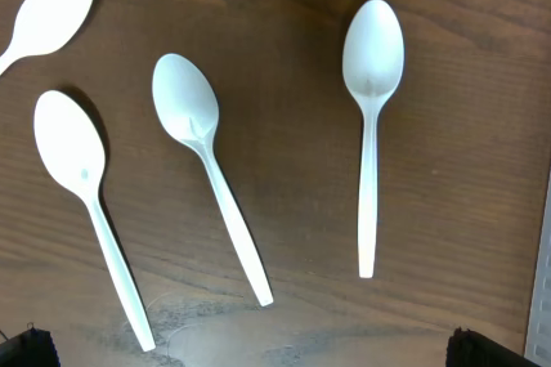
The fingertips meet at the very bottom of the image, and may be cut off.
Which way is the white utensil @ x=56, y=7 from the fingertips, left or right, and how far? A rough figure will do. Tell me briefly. 0.12 m left, more or less.
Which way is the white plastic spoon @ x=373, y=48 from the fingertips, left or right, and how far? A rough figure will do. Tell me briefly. 0.08 m right, more or less.
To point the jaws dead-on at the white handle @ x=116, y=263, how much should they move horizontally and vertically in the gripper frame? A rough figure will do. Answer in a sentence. It's 0.08 m left and 0.08 m down in the gripper's frame.
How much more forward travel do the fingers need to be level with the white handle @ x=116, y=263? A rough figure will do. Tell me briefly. 0.15 m more.
